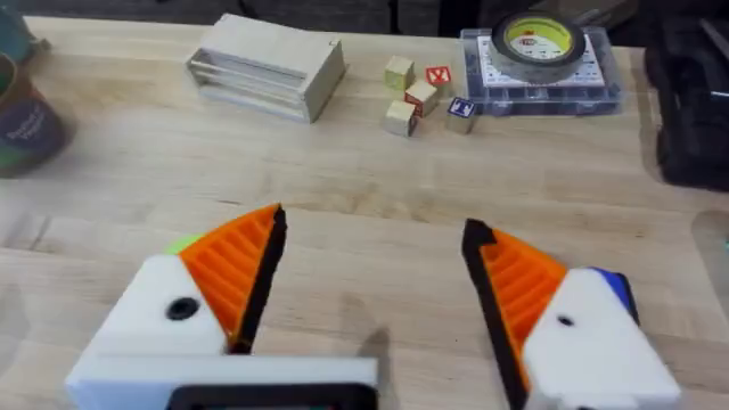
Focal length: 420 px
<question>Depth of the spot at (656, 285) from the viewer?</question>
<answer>16.4 inches</answer>
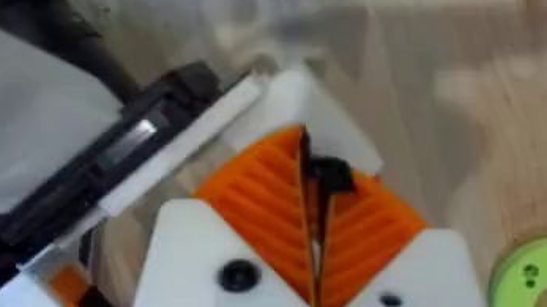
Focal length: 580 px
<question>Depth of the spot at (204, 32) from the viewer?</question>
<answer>15.2 inches</answer>
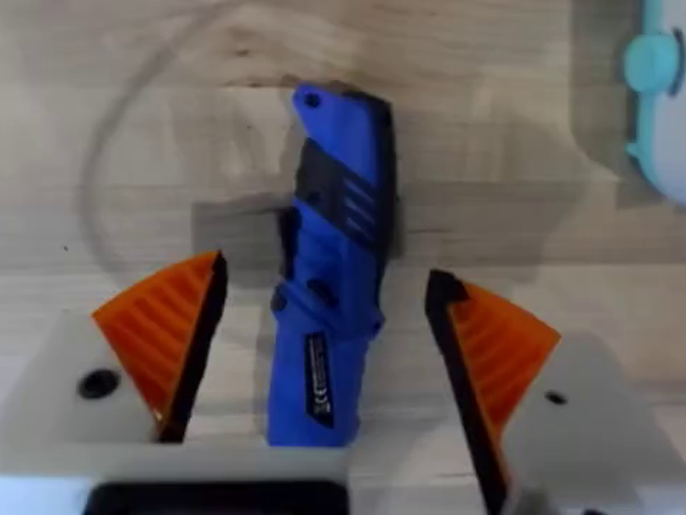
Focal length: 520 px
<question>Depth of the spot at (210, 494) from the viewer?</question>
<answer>4.3 inches</answer>
